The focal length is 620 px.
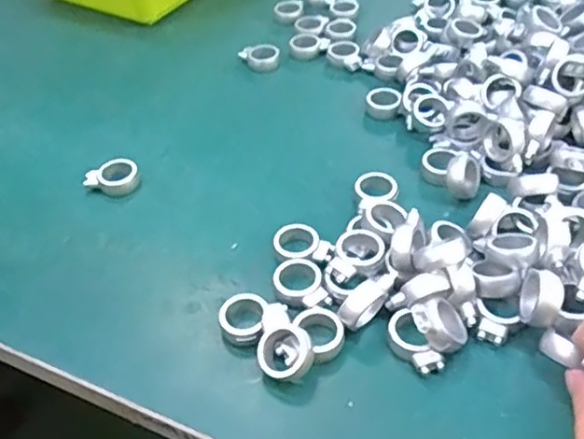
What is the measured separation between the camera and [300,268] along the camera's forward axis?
332mm

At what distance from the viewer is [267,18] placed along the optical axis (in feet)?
1.835

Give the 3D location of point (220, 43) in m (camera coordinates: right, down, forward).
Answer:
(-0.062, -0.153, 0.536)

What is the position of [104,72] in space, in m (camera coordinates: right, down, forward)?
(-0.152, -0.120, 0.503)

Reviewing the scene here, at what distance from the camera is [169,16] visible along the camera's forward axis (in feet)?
1.872

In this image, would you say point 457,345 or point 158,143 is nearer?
point 457,345

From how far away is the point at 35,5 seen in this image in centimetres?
60.5

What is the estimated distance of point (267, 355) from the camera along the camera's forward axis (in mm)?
295

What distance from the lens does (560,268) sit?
0.293m

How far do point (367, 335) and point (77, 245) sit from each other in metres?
0.178

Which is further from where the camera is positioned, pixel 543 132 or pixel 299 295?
pixel 543 132

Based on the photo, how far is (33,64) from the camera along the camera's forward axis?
517 mm

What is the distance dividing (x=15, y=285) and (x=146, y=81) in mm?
216

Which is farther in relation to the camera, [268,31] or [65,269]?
[268,31]

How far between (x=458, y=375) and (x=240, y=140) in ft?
0.747

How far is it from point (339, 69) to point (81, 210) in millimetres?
224

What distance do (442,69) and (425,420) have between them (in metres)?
0.264

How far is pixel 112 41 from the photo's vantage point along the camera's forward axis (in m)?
0.545

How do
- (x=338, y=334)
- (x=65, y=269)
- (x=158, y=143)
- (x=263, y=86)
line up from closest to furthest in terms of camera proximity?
(x=338, y=334)
(x=65, y=269)
(x=158, y=143)
(x=263, y=86)

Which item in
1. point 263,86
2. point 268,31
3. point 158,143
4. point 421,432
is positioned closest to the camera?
point 421,432

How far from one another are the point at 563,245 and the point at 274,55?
28.2cm

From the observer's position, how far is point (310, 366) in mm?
291

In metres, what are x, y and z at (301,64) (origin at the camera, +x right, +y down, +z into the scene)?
(0.008, -0.124, 0.496)
